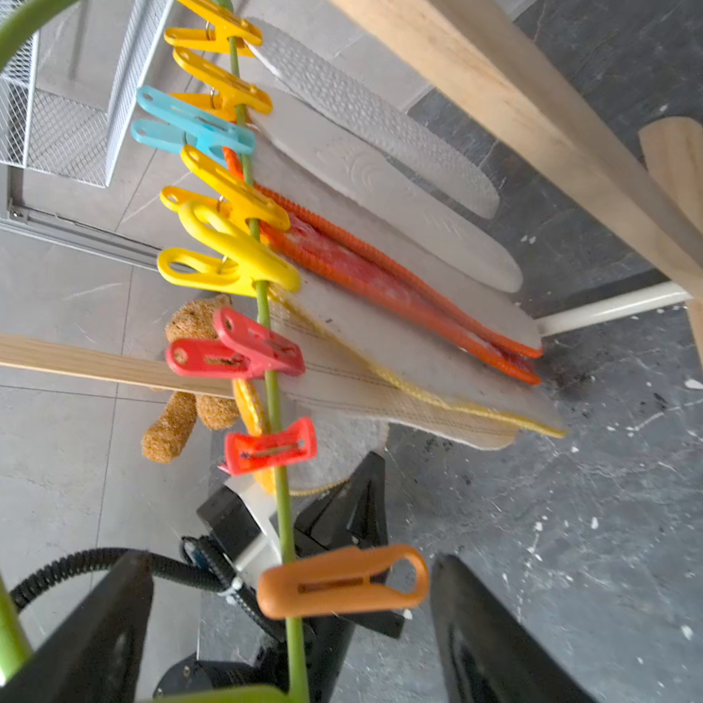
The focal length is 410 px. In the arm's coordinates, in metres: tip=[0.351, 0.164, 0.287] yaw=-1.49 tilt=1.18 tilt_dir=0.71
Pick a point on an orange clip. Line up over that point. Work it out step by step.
Orange clip: pixel (343, 586)
Where the gripper would land: (678, 540)
Error right in the image ≈ -0.032 m
Error up in the image ≈ -0.009 m
Image right, in the arm's axes = (cos(yaw), sin(yaw)) = (cos(-1.49), sin(-1.49)) = (0.081, -0.997)
Image up, in the arm's axes = (-sin(yaw), cos(yaw)) = (0.997, 0.081)
Move = error right · image right + error up · image up = -0.032 · (0.081, -0.997) + (-0.009) · (0.997, 0.081) = (-0.012, 0.031) m
Target = tip + move = (0.351, 0.164) + (-0.012, 0.031) = (0.339, 0.195) m
Length of the move = √((-0.012)² + 0.031²) = 0.033 m
Lined up to begin with (within 0.02 m)? 0.033 ≥ 0.02, so no
